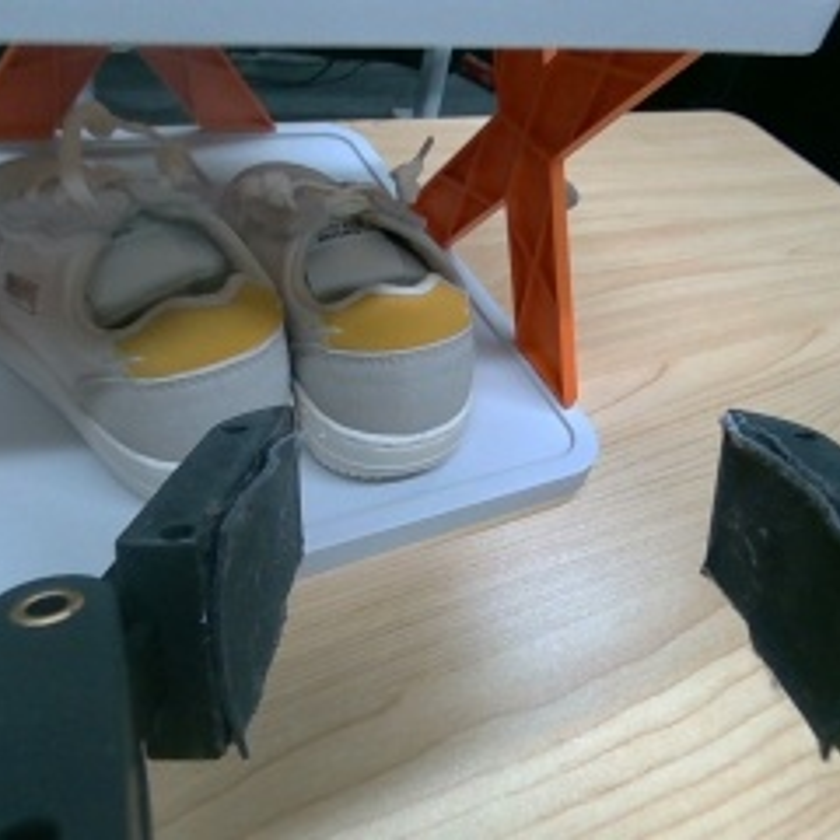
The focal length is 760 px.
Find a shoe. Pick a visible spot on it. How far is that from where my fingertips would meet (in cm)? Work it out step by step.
Where the fingertips would meet: at (499, 471), depth ≈ 11.4 cm
Shoe: at (117, 288), depth ≈ 21.5 cm
Forward = object depth − fingertip depth = 21.5 − 11.4 = 10.1 cm
Right of the fingertips ≈ -10.0 cm
Down from the fingertips ≈ -4.5 cm
Straight-line distance = √(forward² + right² + down²) = √(10.1² + (-10.0)² + (-4.5)²) = 14.9 cm
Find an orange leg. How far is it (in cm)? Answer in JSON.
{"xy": [565, 92], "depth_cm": 26.2}
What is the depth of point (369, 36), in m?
0.123
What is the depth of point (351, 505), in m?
0.248
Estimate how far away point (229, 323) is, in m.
0.207
